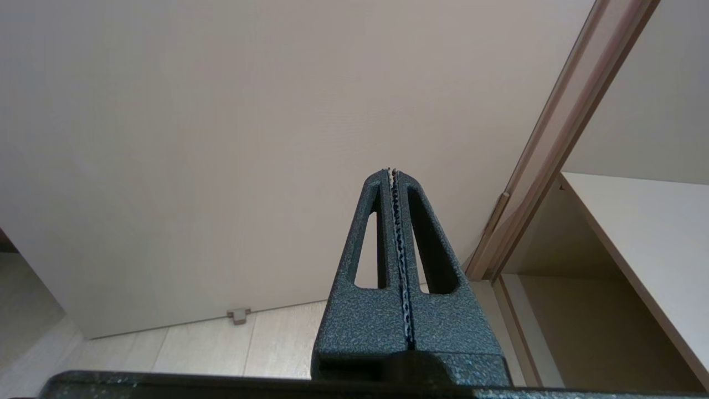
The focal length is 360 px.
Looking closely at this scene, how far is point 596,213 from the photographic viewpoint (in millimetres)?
606

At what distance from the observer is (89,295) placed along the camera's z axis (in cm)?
68.8

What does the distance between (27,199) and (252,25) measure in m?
0.431

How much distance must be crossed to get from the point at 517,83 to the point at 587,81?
10.8 cm

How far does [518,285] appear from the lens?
907 millimetres

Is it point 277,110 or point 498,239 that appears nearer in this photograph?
point 277,110

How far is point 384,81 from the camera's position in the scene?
1.763ft

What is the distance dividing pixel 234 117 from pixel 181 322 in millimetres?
547

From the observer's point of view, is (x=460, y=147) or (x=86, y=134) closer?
(x=86, y=134)

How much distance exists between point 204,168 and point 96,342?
0.547 metres

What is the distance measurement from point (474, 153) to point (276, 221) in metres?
0.400

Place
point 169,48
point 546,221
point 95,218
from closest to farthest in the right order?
point 169,48, point 95,218, point 546,221

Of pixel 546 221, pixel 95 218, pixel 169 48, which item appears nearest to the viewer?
pixel 169 48

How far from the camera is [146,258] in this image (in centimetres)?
66.3

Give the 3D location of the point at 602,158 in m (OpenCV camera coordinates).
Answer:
(0.462, -0.081, 0.657)

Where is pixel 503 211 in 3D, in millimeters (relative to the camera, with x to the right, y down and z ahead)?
(333, 22, 795)

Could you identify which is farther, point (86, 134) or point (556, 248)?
point (556, 248)

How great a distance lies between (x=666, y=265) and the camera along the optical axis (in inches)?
20.69

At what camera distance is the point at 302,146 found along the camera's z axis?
58.0 cm

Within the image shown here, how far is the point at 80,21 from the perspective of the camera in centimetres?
40.2

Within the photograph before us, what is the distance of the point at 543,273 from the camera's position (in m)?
0.925

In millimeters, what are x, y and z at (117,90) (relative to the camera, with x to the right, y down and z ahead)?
(-310, -146, 458)

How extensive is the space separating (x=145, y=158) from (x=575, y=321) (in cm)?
97.4
